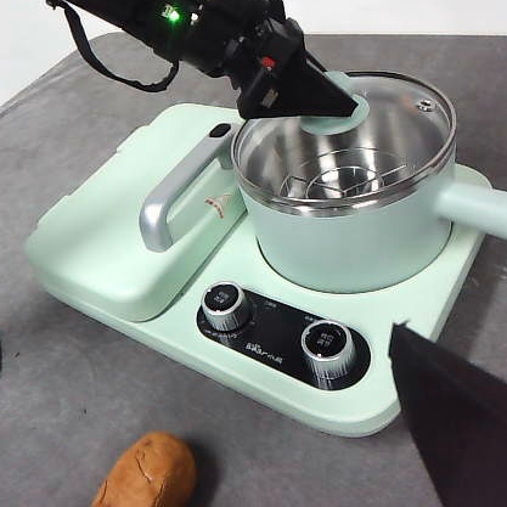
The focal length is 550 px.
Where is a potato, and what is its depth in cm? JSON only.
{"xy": [147, 474], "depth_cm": 35.6}
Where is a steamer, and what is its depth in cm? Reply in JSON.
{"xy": [349, 234], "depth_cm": 36.4}
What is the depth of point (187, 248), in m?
0.450
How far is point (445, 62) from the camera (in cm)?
68.7
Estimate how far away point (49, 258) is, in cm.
48.7
